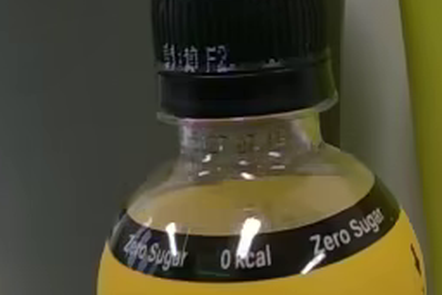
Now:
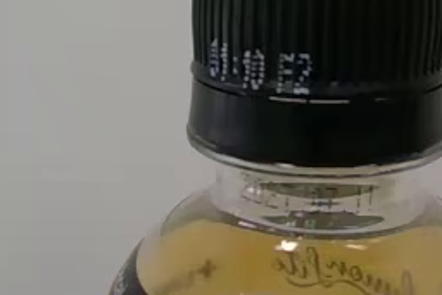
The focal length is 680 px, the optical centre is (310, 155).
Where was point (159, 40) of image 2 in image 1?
out of view
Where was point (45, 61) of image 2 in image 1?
out of view
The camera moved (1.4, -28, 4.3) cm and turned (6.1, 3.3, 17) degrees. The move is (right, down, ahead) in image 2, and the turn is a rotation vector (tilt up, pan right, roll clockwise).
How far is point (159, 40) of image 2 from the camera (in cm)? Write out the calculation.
Same point in image 1: out of view, so can't triangulate
Depth by eye ~ 27.5 cm
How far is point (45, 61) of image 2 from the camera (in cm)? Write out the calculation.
Same point in image 1: out of view, so can't triangulate
Depth by eye ~ 28.4 cm
